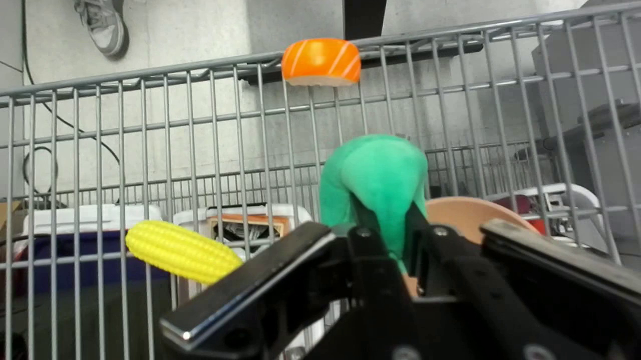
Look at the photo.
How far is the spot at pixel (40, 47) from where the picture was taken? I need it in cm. About 116.2 centimeters.
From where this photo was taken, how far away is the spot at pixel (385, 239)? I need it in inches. About 6.1 inches.
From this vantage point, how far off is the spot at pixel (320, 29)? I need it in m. About 1.086 meters.
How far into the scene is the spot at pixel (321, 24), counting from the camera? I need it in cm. About 108.9 centimeters.
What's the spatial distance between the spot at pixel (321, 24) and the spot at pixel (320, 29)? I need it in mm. About 15 millimeters.
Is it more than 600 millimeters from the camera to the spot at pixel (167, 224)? No.
